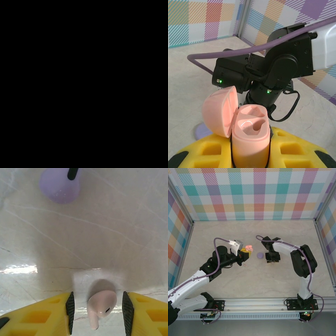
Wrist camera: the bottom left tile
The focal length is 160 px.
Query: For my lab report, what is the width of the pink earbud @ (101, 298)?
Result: 1.5 cm
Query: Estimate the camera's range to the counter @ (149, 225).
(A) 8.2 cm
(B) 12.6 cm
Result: A
